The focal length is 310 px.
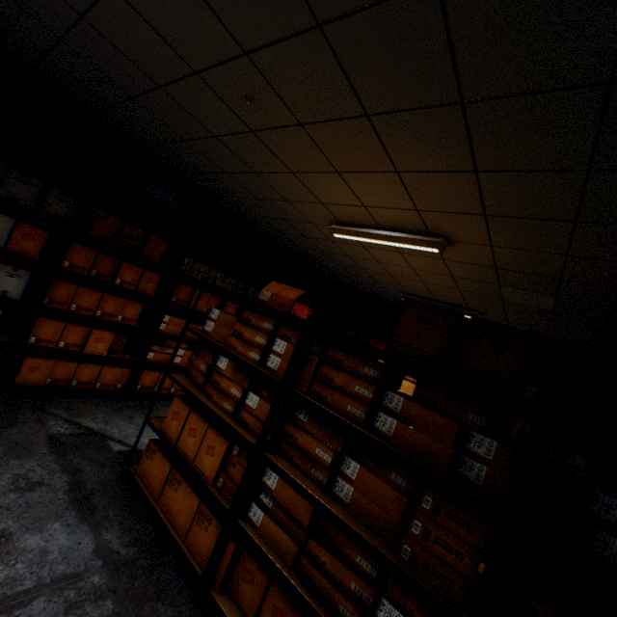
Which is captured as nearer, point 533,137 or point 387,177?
point 533,137

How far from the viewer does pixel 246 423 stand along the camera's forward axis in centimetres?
211

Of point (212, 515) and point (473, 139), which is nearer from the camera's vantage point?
point (473, 139)

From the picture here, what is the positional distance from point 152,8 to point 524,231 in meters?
2.60

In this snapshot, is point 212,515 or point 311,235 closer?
point 212,515

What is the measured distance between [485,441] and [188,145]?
3349 mm

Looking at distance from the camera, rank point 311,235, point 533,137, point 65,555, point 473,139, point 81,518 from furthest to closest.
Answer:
point 311,235, point 81,518, point 65,555, point 473,139, point 533,137

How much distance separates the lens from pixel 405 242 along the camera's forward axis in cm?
295

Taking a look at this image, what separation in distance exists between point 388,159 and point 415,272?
231cm

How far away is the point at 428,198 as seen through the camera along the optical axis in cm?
225

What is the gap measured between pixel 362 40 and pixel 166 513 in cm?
302

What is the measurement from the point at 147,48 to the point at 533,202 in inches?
99.4

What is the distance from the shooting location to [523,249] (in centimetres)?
242

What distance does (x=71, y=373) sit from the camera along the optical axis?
11.4ft

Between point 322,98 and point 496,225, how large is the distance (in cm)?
151

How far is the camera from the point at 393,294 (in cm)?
596

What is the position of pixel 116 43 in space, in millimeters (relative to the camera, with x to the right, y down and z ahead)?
(-1216, -1673, 1950)

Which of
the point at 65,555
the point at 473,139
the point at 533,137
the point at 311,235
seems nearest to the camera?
the point at 533,137

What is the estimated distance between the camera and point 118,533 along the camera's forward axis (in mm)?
2059

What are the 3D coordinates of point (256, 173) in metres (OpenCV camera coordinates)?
(-0.50, -1.32, 3.01)

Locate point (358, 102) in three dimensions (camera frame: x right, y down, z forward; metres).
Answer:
(0.26, -1.09, 1.64)

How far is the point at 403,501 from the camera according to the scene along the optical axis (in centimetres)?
145

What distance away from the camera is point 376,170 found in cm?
217
